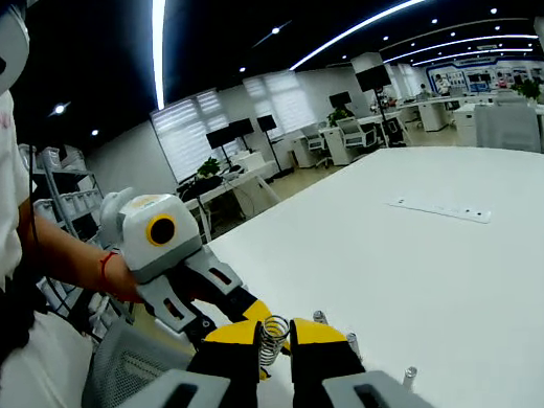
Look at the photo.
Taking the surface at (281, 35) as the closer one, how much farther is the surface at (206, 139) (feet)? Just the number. 4.0
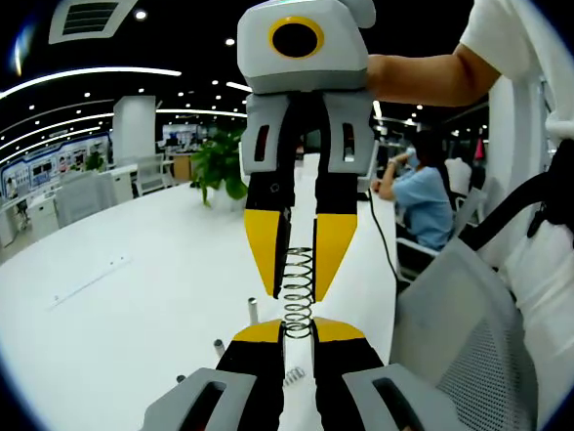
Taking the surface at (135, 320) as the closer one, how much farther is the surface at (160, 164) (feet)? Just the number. 7.6
